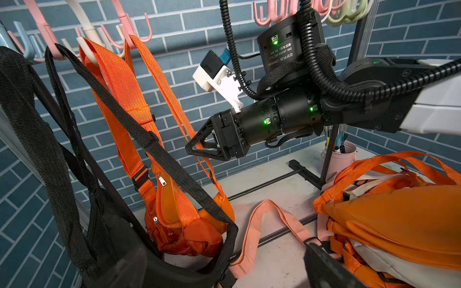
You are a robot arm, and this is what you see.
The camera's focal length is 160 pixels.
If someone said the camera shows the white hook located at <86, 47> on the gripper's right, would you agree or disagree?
disagree
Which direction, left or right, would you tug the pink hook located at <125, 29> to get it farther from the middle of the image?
left
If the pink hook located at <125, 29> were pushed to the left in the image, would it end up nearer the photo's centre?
no
